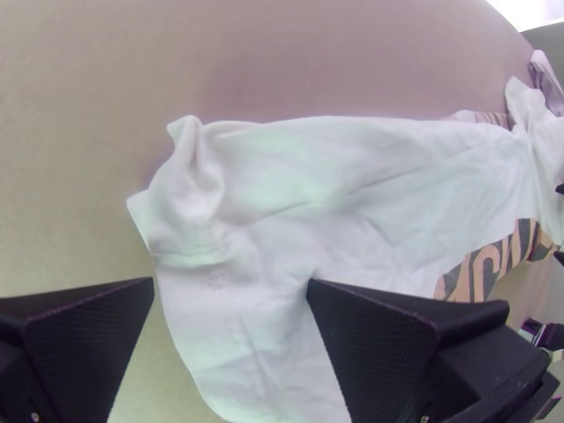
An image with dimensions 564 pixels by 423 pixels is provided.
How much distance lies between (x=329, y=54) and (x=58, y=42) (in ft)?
0.59

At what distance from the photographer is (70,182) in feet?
0.39

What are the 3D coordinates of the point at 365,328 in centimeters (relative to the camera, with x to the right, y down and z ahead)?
(2.7, 3.5, 7.5)

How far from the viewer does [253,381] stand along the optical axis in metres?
0.12

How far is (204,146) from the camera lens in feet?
0.38

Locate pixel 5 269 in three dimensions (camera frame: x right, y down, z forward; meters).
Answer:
(-0.177, 0.039, 0.103)

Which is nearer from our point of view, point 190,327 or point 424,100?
point 190,327

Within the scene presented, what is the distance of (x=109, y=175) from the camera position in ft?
0.41

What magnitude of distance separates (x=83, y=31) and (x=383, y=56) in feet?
0.70

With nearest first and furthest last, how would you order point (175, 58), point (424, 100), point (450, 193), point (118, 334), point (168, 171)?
point (118, 334), point (168, 171), point (175, 58), point (450, 193), point (424, 100)

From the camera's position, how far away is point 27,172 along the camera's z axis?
0.11 metres

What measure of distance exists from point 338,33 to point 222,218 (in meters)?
0.15

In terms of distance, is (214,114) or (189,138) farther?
(214,114)

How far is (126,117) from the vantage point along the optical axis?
12.5 cm

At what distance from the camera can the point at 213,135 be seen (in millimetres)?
117

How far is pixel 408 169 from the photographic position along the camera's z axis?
0.14m

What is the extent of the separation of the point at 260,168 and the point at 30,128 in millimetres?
143

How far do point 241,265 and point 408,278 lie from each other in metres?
0.11

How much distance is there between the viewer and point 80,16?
0.10 meters

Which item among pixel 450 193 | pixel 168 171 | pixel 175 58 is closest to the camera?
pixel 168 171

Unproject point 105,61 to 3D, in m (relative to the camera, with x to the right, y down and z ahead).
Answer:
(-0.098, -0.091, 0.115)

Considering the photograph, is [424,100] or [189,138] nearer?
[189,138]

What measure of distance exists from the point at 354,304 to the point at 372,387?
0.03 meters
